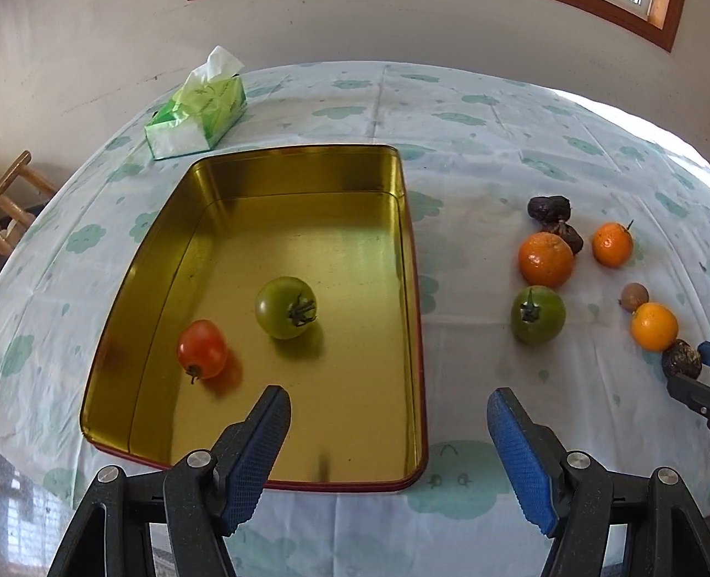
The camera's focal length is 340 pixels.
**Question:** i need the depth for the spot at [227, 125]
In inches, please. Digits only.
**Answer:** 14.9

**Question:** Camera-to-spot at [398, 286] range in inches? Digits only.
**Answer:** 8.9

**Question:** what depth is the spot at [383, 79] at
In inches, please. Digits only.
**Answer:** 19.2

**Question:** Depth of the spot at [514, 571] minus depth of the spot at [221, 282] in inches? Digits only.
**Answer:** -4.8

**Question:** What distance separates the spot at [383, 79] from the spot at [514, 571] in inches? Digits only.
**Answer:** 24.5

